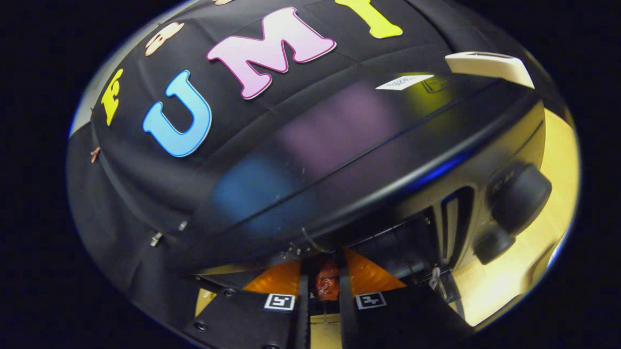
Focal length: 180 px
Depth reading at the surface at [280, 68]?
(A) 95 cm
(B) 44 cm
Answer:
B
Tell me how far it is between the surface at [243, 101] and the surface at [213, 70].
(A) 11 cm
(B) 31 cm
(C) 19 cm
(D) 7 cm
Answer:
C
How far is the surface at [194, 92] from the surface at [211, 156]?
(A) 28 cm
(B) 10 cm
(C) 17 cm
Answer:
A
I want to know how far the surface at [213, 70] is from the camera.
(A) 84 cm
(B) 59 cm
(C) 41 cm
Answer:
C
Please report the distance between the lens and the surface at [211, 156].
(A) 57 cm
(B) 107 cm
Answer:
A
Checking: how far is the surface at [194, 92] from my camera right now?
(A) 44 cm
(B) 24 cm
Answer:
A
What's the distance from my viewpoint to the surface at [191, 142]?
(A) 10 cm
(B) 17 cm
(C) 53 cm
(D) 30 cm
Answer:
C
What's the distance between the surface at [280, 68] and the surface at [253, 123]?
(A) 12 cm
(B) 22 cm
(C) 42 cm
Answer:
B
